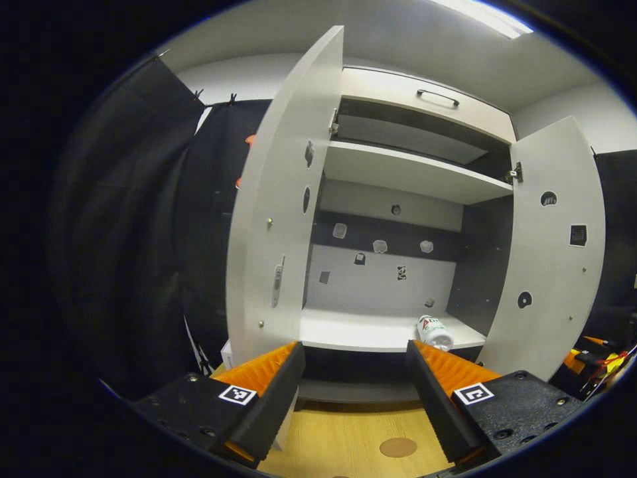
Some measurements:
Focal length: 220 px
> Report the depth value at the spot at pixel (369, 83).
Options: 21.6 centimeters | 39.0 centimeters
39.0 centimeters
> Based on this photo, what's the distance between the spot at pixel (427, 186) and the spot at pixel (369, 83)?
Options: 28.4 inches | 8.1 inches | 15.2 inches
15.2 inches
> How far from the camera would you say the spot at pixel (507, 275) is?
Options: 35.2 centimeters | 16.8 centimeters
35.2 centimeters
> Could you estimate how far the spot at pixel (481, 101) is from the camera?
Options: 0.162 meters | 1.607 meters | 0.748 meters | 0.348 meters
0.348 meters
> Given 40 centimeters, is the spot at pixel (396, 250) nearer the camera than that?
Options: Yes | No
No
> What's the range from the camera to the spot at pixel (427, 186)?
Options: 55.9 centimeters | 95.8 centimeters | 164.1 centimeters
55.9 centimeters
